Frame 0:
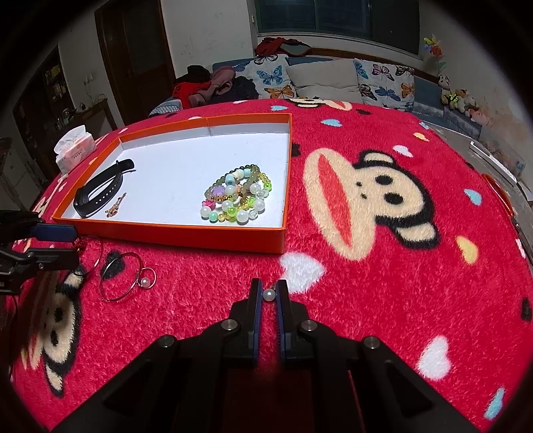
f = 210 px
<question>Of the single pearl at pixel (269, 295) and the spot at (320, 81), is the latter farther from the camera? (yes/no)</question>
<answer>yes</answer>
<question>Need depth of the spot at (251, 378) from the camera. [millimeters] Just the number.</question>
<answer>93</answer>
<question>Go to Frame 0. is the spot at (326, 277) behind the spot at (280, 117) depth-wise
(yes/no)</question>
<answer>no</answer>
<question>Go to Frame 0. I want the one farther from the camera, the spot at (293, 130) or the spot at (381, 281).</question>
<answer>spot at (293, 130)</answer>
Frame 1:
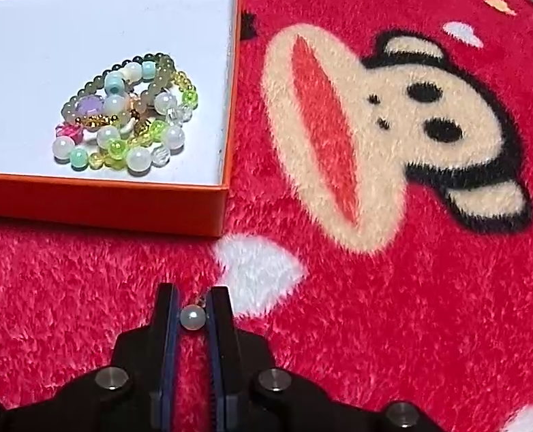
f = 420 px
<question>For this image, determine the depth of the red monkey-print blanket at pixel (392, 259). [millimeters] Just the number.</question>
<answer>150</answer>
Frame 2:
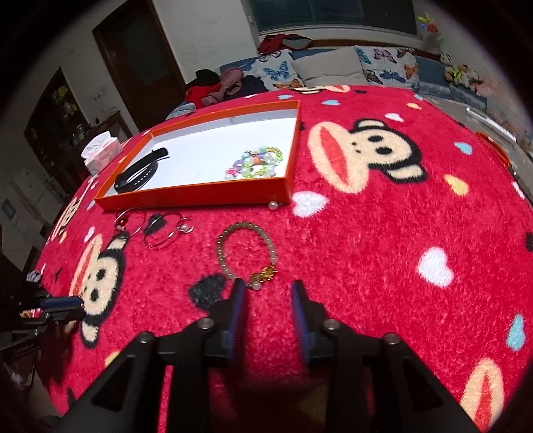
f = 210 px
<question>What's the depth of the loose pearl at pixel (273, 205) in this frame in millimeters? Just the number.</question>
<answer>175</answer>
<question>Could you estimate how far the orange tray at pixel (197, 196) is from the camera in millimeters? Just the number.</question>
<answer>189</answer>
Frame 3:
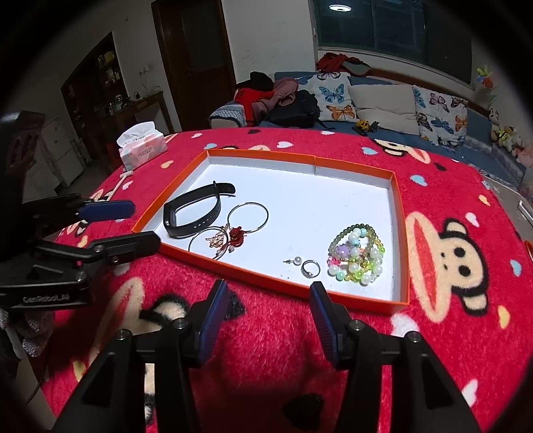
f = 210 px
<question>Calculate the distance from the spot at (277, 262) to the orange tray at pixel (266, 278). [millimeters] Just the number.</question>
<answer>41</answer>
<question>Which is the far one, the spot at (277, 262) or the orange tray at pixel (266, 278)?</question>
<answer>spot at (277, 262)</answer>
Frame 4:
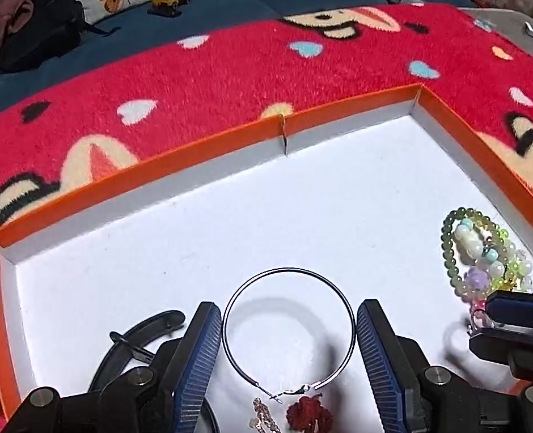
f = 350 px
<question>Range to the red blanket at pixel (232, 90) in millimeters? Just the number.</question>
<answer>260</answer>
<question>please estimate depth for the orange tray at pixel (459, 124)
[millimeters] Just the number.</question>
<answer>209</answer>
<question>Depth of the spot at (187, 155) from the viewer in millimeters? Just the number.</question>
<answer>184</answer>
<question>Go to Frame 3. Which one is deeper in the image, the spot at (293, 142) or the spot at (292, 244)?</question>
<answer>spot at (293, 142)</answer>
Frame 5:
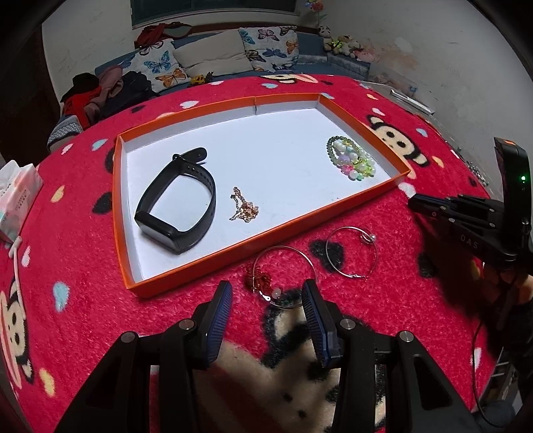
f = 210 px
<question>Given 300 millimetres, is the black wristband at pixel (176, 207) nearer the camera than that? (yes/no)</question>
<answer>yes</answer>
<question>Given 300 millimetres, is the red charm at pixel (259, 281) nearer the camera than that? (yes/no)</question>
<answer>yes</answer>
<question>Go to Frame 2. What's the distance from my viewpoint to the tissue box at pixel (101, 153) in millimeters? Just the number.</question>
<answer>400</answer>
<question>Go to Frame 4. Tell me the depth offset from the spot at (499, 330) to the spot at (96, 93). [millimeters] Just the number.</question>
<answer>149</answer>
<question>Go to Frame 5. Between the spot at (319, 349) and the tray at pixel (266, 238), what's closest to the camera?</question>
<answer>spot at (319, 349)</answer>
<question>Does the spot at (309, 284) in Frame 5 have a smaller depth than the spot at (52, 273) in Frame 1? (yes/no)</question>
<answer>yes</answer>
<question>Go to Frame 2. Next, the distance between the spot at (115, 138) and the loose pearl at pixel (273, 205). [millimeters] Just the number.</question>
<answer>558</answer>
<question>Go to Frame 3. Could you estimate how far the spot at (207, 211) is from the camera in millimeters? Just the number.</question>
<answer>261</answer>
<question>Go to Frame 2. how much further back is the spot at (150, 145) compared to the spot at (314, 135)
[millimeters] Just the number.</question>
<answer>102</answer>
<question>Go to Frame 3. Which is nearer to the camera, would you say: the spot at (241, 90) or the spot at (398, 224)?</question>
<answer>spot at (398, 224)</answer>
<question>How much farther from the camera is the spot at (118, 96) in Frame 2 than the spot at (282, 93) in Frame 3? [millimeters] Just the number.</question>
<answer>315</answer>
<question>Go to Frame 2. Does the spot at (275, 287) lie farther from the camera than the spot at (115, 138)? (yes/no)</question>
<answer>no</answer>
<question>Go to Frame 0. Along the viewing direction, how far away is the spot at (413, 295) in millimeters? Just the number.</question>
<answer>110</answer>
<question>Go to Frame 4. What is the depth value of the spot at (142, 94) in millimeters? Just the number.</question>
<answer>262</answer>
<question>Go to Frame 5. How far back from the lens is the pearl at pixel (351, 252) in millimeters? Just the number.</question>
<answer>167</answer>
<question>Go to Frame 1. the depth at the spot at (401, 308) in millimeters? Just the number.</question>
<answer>139</answer>
